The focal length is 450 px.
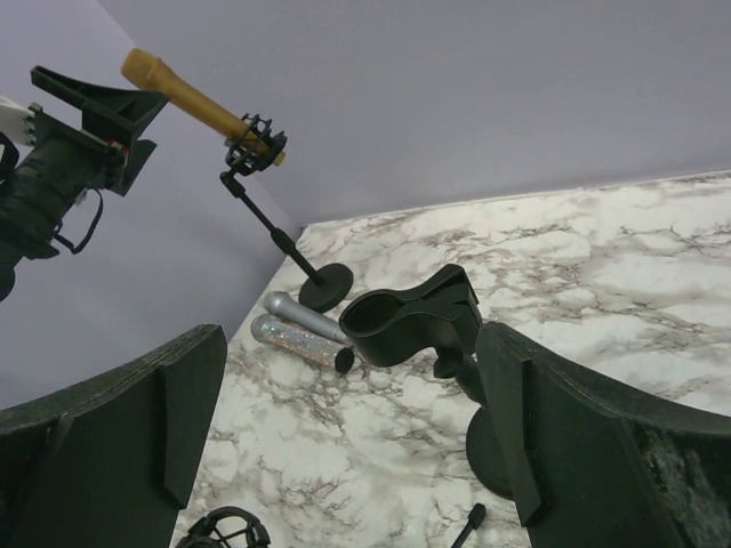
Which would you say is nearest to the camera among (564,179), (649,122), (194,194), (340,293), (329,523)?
(329,523)

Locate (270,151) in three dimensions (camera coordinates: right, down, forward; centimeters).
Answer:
(-13.9, -17.7, 63.4)

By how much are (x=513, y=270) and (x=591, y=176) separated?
0.18 metres

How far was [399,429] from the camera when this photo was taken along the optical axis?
20.95 inches

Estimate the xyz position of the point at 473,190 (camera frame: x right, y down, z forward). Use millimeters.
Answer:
(175, -144, 749)

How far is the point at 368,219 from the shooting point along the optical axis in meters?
0.90

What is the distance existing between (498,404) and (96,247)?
77.9cm

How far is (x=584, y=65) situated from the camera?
1.713ft

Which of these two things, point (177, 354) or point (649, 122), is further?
point (649, 122)

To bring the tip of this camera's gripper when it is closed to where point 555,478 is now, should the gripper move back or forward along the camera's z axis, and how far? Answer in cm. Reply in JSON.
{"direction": "back", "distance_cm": 5.9}

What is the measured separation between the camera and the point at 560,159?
63.4cm

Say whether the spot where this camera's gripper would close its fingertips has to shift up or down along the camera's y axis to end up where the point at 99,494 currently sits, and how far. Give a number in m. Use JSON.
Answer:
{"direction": "down", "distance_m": 0.019}

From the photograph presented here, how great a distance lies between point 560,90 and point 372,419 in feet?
1.56

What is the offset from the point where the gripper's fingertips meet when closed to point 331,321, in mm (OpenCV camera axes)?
(-50, 50, 544)

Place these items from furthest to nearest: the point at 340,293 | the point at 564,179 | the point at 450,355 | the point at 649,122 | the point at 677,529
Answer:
the point at 340,293 → the point at 564,179 → the point at 649,122 → the point at 450,355 → the point at 677,529

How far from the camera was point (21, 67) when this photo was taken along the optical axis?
665 millimetres

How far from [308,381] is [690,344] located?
1.562ft

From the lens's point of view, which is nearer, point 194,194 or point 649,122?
point 649,122

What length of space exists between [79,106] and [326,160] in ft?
1.50

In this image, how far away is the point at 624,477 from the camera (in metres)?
0.07

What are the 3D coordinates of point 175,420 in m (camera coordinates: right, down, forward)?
(-0.047, 0.035, 0.109)

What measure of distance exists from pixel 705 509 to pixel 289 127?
2.752 feet

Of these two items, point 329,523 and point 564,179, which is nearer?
point 329,523

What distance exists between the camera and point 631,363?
0.44 meters

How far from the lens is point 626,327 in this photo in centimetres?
46.9

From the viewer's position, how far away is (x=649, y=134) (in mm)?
551

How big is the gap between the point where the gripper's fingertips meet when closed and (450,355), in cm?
19.1
